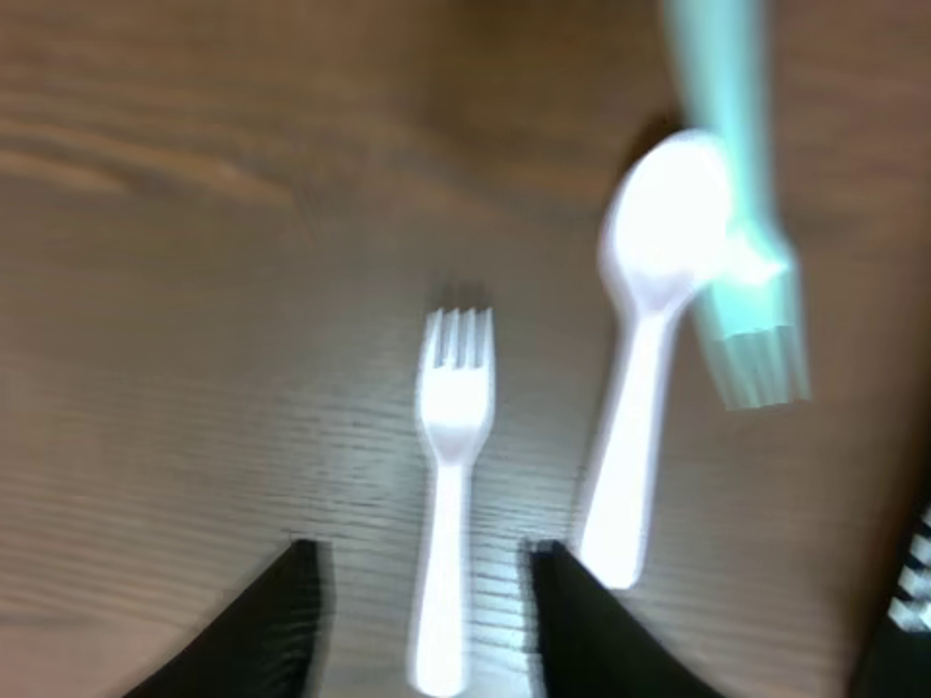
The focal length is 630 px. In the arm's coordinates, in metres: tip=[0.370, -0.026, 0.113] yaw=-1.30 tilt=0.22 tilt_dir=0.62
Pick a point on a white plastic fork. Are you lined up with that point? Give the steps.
White plastic fork: pixel (456, 357)
Where the gripper would land: (444, 354)
Offset right in the image ≈ 0.005 m
Offset up in the image ≈ 0.000 m
Image right, in the arm's axes = (cos(yaw), sin(yaw)) = (cos(-1.30), sin(-1.30)) = (0.267, -0.964)
Image up, in the arm's axes = (-sin(yaw), cos(yaw)) = (0.964, 0.267)
Move = offset right · image right + offset up · image up = 0.005 · (0.267, -0.964) + 0.000 · (0.964, 0.267) = (0.001, -0.005) m
New position = tip + move = (0.370, -0.026) + (0.001, -0.005) = (0.371, -0.031) m
Length of the move = √(0.001² + (-0.005)²) = 0.005 m
Lined up (within 0.02 m)? 0.005 < 0.02, so yes
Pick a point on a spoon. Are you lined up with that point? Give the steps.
Spoon: pixel (672, 206)
Where the gripper would land: (444, 354)
Offset right in the image ≈ 0.070 m
Offset up in the image ≈ 0.052 m
Image right, in the arm's axes = (cos(yaw), sin(yaw)) = (cos(-1.30), sin(-1.30)) = (0.267, -0.964)
Image up, in the arm's axes = (-sin(yaw), cos(yaw)) = (0.964, 0.267)
Move = offset right · image right + offset up · image up = 0.070 · (0.267, -0.964) + 0.052 · (0.964, 0.267) = (0.069, -0.054) m
New position = tip + move = (0.370, -0.026) + (0.069, -0.054) = (0.439, -0.080) m
Length of the move = √(0.069² + (-0.054)²) = 0.088 m
Lined up (within 0.02 m)? 0.088 ≥ 0.02, so no
